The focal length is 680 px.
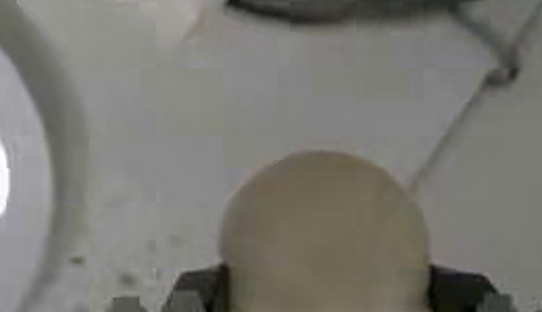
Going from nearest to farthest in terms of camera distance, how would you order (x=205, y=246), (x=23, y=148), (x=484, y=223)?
1. (x=23, y=148)
2. (x=205, y=246)
3. (x=484, y=223)

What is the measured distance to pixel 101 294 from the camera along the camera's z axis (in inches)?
22.36

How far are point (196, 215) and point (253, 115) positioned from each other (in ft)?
0.316

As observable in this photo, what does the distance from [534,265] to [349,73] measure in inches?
11.74

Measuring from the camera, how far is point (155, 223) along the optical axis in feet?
1.869

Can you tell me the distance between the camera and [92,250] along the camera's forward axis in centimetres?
55.7

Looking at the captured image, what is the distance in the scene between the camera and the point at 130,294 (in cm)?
57.6

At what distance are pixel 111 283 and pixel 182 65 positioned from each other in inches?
7.41

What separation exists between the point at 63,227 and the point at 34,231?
0.022 meters

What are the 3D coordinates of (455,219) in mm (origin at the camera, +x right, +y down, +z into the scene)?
(179, 61, 657)

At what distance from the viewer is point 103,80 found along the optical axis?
1.732 feet

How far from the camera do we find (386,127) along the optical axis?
620mm

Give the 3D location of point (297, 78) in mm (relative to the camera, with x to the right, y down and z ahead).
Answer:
(23, -67, 580)

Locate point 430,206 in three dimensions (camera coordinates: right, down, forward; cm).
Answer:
(15.2, 4.8, 64.6)

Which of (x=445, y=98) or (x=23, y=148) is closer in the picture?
(x=23, y=148)

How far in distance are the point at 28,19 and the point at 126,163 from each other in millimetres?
132

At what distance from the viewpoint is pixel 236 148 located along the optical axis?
1.893 ft

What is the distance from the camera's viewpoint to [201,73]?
21.75 inches

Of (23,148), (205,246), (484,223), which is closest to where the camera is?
(23,148)

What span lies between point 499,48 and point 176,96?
313mm

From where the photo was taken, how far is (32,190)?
0.526 metres

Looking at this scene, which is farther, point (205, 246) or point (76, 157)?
point (205, 246)

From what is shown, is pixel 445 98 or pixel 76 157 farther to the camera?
pixel 445 98
